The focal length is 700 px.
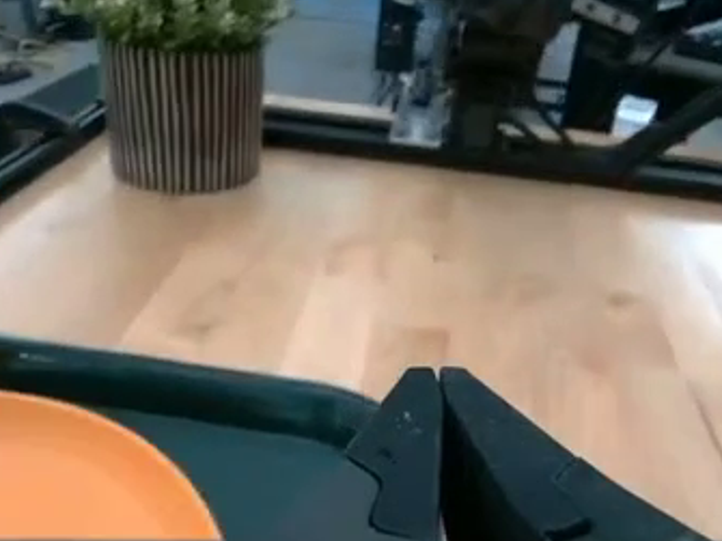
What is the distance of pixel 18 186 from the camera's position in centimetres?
55.1

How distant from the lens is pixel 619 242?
1.831ft

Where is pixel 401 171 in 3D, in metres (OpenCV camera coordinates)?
(0.038, -0.092, 0.652)

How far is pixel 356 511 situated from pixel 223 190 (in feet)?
1.77

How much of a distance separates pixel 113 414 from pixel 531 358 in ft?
0.76

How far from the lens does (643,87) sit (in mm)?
912

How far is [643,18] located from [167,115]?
0.35 metres

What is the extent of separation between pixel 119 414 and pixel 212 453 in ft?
0.18

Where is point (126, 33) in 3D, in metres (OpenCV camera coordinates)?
(-0.168, -0.170, 0.505)

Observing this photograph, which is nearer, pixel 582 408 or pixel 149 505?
pixel 149 505

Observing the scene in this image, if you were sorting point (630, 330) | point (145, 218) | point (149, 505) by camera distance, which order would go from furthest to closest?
1. point (145, 218)
2. point (630, 330)
3. point (149, 505)

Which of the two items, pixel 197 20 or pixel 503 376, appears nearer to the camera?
pixel 503 376

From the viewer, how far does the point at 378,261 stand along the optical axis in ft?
1.64

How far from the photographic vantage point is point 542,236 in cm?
55.5

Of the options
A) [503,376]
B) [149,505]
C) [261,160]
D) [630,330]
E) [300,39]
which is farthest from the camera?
[300,39]

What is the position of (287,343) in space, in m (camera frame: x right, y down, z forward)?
(-0.042, 0.043, 0.404)

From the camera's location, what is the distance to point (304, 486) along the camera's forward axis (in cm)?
30.6

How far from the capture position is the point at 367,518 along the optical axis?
6.2cm

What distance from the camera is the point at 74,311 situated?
41.5 cm

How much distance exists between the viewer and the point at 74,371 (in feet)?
1.11

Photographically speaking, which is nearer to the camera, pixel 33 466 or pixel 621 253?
pixel 33 466

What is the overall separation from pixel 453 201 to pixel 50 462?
404mm

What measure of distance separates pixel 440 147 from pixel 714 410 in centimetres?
36.3
